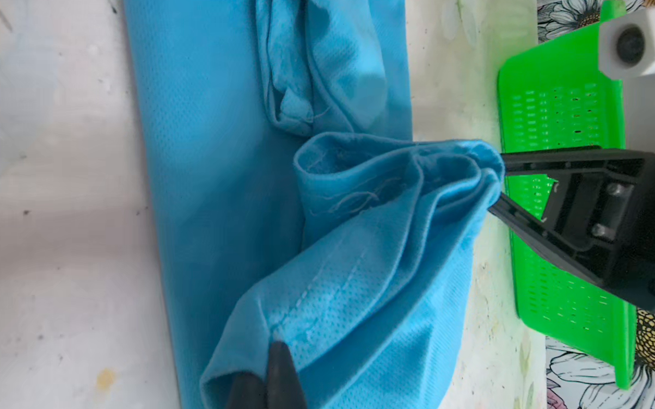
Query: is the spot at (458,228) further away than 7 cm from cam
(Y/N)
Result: Y
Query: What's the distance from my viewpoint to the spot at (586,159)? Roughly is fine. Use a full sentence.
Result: The camera is separated from the spot at (586,159) by 22 cm.
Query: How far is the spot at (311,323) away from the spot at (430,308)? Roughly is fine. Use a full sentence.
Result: In the real scene, the spot at (311,323) and the spot at (430,308) are separated by 5 cm, point to point.
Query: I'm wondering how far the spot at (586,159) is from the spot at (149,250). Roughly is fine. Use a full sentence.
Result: The 3D distance between the spot at (149,250) and the spot at (586,159) comes to 22 cm.
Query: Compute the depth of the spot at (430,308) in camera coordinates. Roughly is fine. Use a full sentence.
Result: The depth of the spot at (430,308) is 14 cm.
